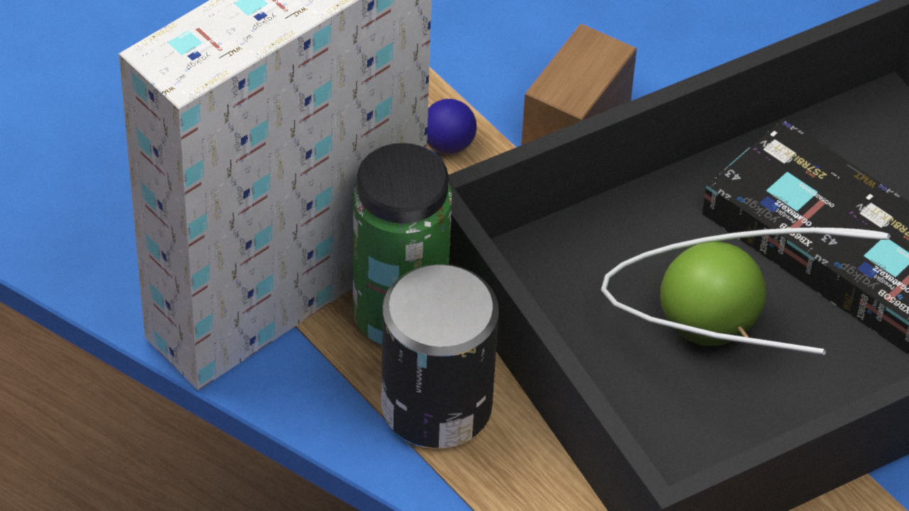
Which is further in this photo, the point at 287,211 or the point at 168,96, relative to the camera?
the point at 287,211

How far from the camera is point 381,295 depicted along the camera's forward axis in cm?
188.0

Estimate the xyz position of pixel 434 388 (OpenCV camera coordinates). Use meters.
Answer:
(-0.013, 0.085, 1.819)

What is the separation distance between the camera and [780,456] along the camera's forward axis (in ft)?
5.88

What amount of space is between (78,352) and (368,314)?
869mm

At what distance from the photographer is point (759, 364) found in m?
1.92

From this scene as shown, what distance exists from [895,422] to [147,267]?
1.626 ft

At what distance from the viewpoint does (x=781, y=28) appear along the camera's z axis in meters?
2.13

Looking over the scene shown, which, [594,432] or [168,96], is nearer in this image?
[168,96]

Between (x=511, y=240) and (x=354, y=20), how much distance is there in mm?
288

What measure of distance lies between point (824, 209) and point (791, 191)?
0.086 feet

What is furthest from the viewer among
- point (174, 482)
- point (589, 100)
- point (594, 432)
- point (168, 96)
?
point (174, 482)

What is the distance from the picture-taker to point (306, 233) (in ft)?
6.13

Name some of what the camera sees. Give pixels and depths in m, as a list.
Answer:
- can [438, 355]: 1.792 m

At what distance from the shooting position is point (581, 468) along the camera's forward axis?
1.86 meters

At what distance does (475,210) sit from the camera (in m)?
1.95

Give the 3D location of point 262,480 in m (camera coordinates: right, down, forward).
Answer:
(-0.178, 0.208, 2.630)

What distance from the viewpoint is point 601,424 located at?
5.911ft
